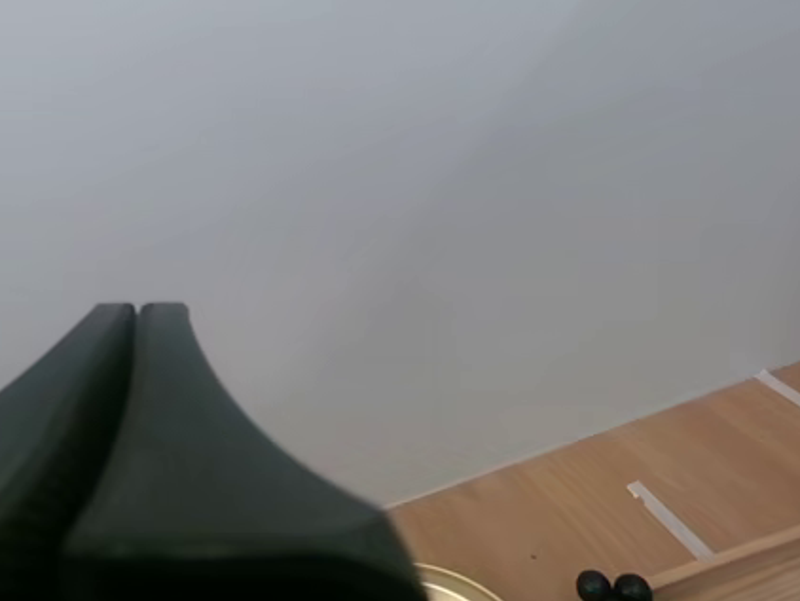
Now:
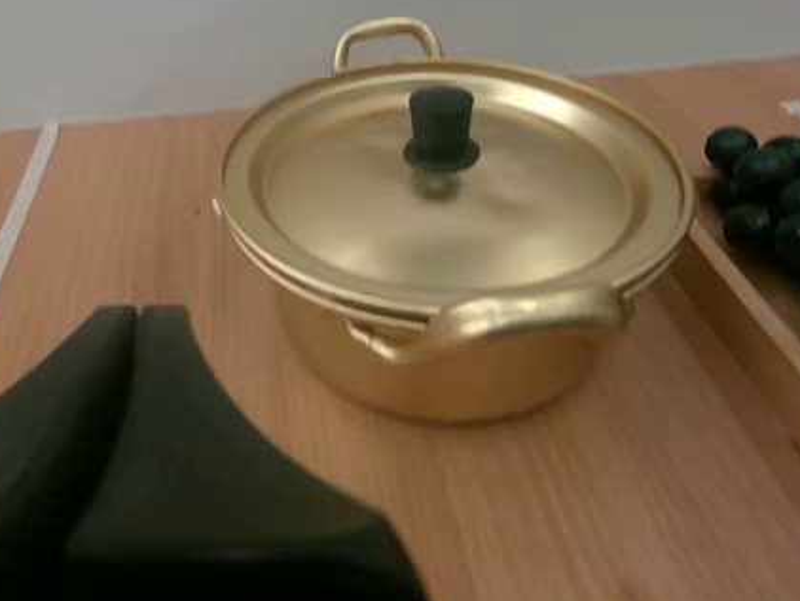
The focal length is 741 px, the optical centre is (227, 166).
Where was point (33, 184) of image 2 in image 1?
out of view
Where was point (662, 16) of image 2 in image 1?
[523, 421]
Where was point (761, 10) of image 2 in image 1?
[590, 399]
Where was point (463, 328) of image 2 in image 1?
out of view
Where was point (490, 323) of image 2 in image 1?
out of view
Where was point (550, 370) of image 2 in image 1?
out of view
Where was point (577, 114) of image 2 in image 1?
out of view
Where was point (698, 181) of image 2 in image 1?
out of view
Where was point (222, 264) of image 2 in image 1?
out of view
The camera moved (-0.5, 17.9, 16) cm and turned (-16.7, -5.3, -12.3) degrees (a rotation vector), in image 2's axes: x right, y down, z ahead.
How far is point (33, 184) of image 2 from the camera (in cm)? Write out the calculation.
Match in image 1: out of view, so can't triangulate
Estimated depth: about 44.6 cm
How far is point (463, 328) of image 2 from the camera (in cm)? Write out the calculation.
Match in image 1: out of view, so can't triangulate
Estimated depth: about 19.2 cm
